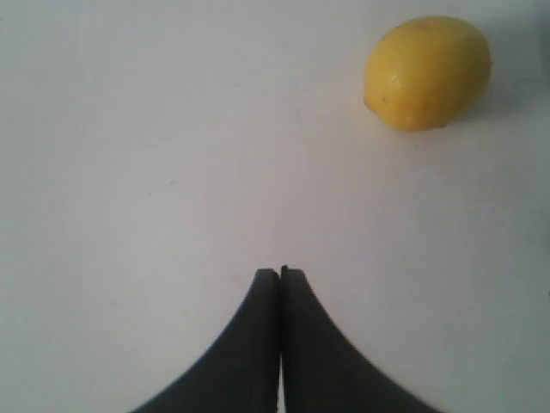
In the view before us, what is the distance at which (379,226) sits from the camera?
24.8cm

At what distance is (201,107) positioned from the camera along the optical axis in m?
0.265

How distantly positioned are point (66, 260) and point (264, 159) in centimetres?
13.5

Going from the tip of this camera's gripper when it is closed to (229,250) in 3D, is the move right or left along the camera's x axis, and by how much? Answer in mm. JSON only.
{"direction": "left", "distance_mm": 28}

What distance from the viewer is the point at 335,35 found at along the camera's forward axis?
0.264 meters

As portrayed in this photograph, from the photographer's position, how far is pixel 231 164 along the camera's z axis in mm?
259

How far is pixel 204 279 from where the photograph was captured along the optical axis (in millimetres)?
252

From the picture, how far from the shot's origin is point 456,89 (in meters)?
0.206

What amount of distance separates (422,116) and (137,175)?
0.168 meters

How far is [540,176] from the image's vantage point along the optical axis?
0.245 metres

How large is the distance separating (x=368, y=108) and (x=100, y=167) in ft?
0.555

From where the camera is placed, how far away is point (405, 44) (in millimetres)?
210

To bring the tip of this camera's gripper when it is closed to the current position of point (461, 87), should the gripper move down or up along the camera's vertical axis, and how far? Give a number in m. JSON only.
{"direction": "up", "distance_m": 0.080}

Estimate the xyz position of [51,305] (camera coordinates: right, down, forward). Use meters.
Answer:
(-0.133, 0.071, 0.256)

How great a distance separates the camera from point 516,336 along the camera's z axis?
23.6 centimetres

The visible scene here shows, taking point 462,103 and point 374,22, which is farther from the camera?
point 374,22

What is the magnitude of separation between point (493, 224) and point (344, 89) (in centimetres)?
11.6

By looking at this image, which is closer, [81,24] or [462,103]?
[462,103]

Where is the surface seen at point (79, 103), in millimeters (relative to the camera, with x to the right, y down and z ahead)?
(-123, -53, 271)

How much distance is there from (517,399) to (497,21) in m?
0.217

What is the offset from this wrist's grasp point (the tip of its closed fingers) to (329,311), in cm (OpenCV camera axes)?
(3.1, 3.9, 12.5)

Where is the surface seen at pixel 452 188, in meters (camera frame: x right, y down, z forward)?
(0.104, 0.001, 0.248)

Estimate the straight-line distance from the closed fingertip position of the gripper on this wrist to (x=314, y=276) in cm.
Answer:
13.1

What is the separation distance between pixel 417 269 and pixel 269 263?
0.085 metres

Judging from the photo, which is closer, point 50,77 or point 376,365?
point 376,365
